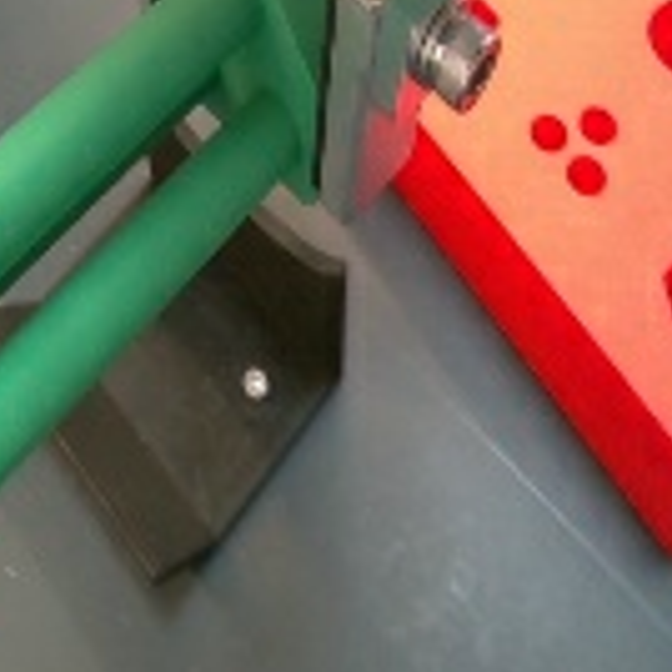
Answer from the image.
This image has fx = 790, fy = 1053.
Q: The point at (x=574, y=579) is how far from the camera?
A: It's about 32.2 centimetres away.
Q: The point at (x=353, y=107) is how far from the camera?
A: It's about 11.4 centimetres away.
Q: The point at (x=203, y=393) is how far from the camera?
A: It's about 33.6 centimetres away.
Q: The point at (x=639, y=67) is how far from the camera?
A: It's about 34.1 centimetres away.
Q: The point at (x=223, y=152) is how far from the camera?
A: It's about 12.3 centimetres away.
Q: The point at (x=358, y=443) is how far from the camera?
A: It's about 33.8 centimetres away.
